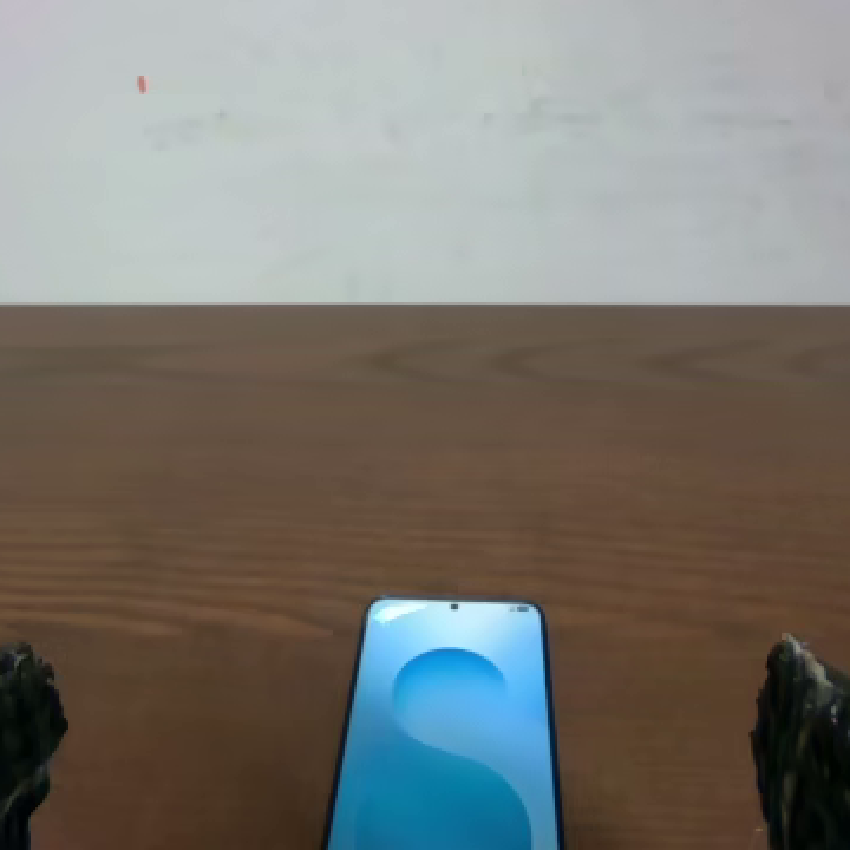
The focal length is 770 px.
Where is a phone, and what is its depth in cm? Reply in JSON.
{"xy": [447, 775], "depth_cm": 25.5}
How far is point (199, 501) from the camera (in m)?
0.40
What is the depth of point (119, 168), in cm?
56.7
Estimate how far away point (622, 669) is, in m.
0.30
